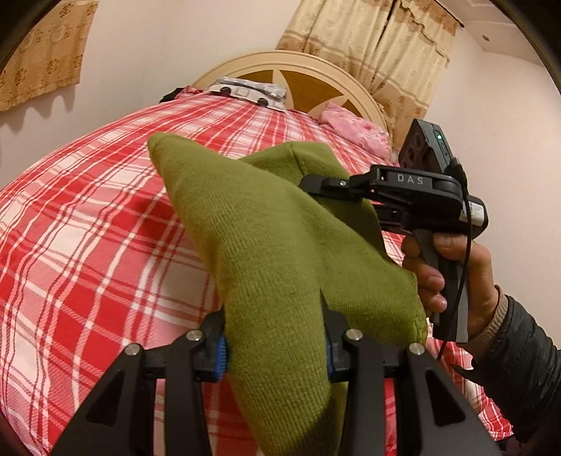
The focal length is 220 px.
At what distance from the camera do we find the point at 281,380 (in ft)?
0.23

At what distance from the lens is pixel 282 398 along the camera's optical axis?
6.7 cm

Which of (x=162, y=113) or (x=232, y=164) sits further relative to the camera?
(x=162, y=113)

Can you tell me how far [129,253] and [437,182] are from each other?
0.930 feet

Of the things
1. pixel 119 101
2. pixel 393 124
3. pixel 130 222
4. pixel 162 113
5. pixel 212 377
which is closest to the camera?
pixel 212 377

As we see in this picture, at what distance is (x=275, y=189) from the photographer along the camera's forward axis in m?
0.13

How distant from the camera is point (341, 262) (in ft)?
0.43

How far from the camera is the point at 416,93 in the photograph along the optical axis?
1.22 m

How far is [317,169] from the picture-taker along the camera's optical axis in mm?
191

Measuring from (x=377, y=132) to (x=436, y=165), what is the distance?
136.2 centimetres

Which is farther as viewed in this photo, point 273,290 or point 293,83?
point 293,83

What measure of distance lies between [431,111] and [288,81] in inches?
53.07

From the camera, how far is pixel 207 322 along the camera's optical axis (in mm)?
90

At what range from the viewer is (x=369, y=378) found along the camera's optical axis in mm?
54

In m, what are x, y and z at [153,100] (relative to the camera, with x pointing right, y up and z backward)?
(-0.997, 1.133, -1.273)

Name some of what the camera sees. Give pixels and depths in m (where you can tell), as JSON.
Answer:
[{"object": "pink pillow", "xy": [354, 130], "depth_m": 1.170}, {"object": "bed", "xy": [88, 246]}, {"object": "olive-green knitted garment", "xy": [281, 246], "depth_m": 0.101}, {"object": "cream headboard", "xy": [281, 58], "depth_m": 1.119}]

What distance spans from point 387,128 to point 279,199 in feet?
6.12

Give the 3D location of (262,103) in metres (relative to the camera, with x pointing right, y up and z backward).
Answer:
(-0.072, 0.805, -1.087)
